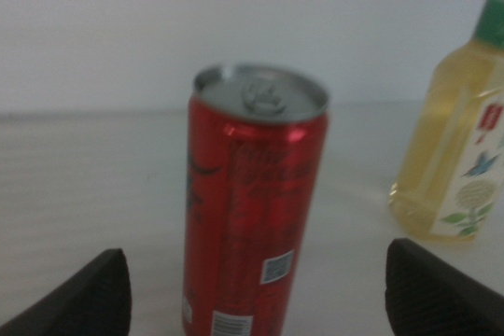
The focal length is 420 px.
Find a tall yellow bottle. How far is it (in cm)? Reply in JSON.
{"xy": [465, 140], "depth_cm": 27.7}
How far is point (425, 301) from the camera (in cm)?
9.6
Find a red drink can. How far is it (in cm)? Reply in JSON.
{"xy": [255, 197], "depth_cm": 16.7}
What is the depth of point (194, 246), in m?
0.19
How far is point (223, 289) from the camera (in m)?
0.20
